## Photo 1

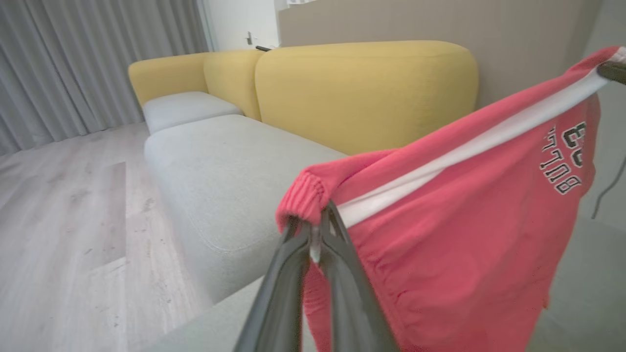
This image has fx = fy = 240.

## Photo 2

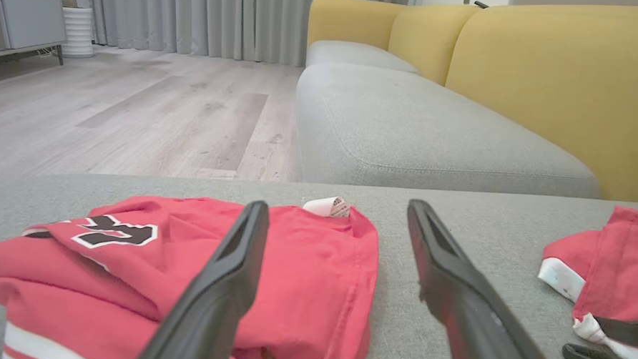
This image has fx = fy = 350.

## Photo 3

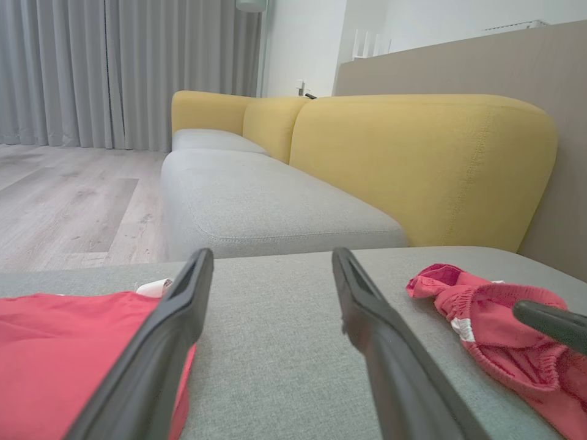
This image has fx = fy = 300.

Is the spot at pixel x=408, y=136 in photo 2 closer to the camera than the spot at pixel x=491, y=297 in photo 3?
Nope.
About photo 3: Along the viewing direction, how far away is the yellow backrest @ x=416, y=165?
84 cm.
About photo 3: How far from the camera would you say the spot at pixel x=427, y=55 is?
124 cm.
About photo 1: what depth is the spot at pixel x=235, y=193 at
64 cm.
